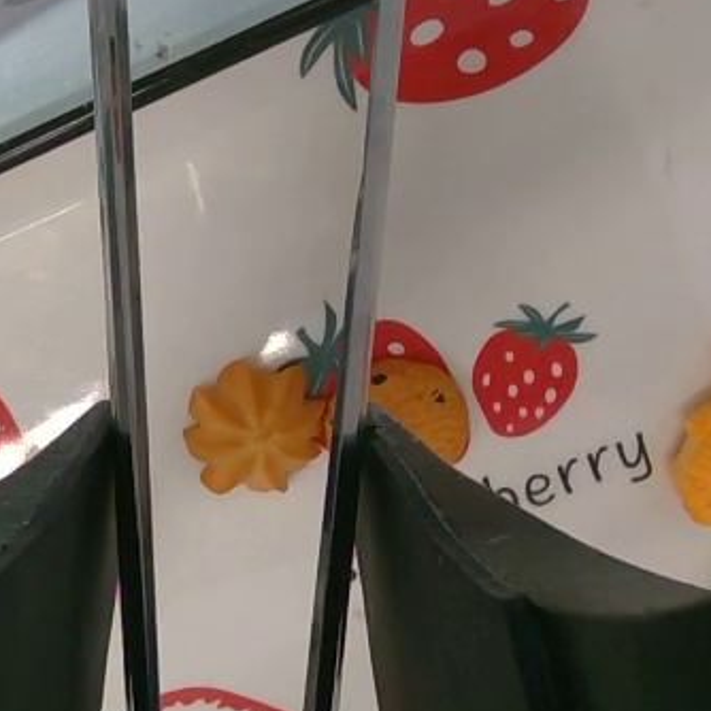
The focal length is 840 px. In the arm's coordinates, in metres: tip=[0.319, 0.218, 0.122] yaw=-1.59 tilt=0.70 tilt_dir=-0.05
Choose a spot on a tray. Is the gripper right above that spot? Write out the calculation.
Tray: at (675, 137)
Spot straight below the gripper: (234, 314)
Gap right in the picture ≈ 0.127 m
Gap up in the picture ≈ 0.051 m
Picture right, in the arm's axes = (cos(yaw), sin(yaw)) = (cos(-1.59), sin(-1.59)) = (-0.019, -1.000)
Picture up, in the arm's axes = (-sin(yaw), cos(yaw)) = (1.000, -0.019)
Move = gap right × picture right + gap up × picture up = 0.127 × (-0.019, -1.000) + 0.051 × (1.000, -0.019) = (0.049, -0.128) m
New position = tip + move = (0.319, 0.218) + (0.049, -0.128) = (0.368, 0.090) m
Distance to move = √(0.049² + (-0.128)²) = 0.137 m
Lined up (within 0.02 m)? 0.137 ≥ 0.02, so no
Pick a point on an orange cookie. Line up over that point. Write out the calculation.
Orange cookie: at (256, 428)
Spot straight below the gripper: (234, 314)
Gap right in the picture ≈ 0.006 m
Gap up in the picture ≈ -0.033 m
Picture right, in the arm's axes = (cos(yaw), sin(yaw)) = (cos(-1.59), sin(-1.59)) = (-0.019, -1.000)
Picture up, in the arm's axes = (-sin(yaw), cos(yaw)) = (1.000, -0.019)
Move = gap right × picture right + gap up × picture up = 0.006 × (-0.019, -1.000) + (-0.033) × (1.000, -0.019) = (-0.033, -0.005) m
New position = tip + move = (0.319, 0.218) + (-0.033, -0.005) = (0.286, 0.213) m
Distance to move = √((-0.033)² + (-0.005)²) = 0.033 m
Lined up to begin with (within 0.02 m)? 0.033 ≥ 0.02, so no
